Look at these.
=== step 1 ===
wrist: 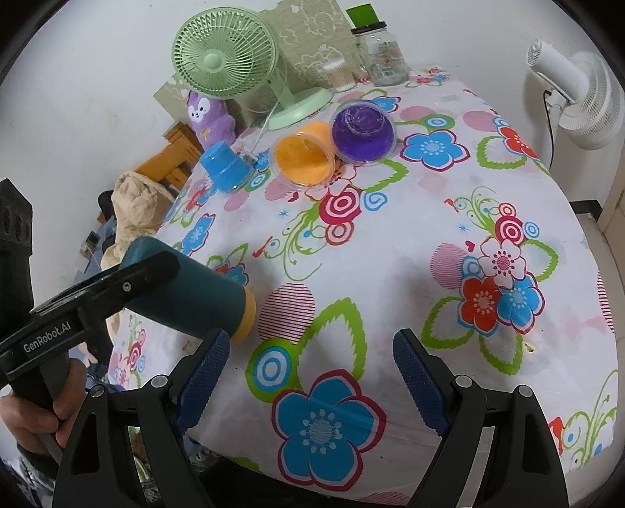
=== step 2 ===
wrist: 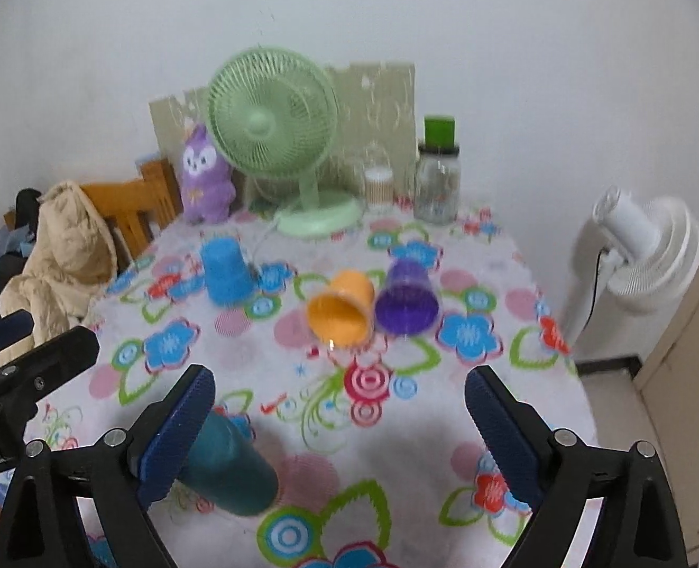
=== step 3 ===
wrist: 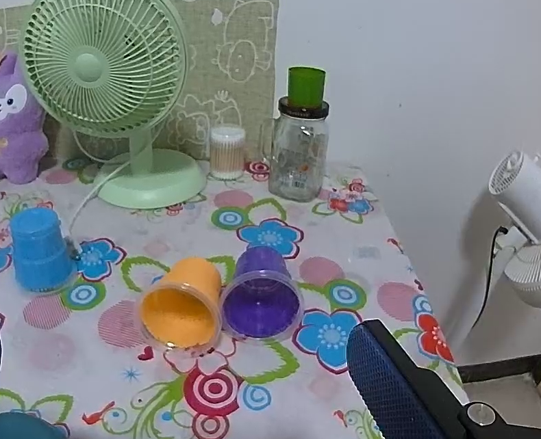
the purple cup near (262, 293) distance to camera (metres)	0.441
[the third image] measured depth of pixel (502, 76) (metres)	0.698
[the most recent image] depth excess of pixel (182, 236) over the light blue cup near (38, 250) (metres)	0.147
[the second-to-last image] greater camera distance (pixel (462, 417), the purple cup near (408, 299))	purple cup near (408, 299)
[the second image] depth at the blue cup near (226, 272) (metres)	0.395
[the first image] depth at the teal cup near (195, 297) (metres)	0.147
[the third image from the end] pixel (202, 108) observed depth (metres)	0.490
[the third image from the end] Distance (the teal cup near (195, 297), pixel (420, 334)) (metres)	0.153
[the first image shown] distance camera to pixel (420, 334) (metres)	0.146
